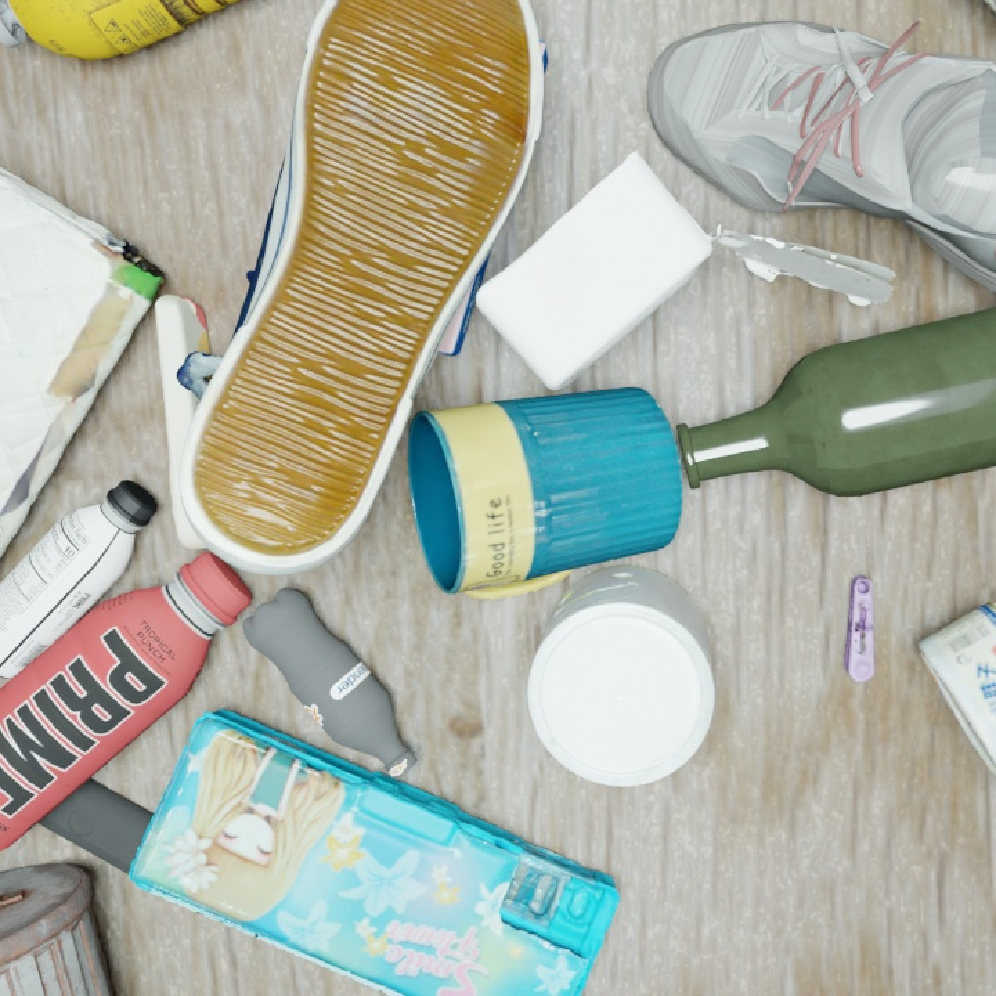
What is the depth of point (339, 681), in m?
0.616
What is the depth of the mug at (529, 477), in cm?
59.0
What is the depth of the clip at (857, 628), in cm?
61.5
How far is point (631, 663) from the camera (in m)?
0.544
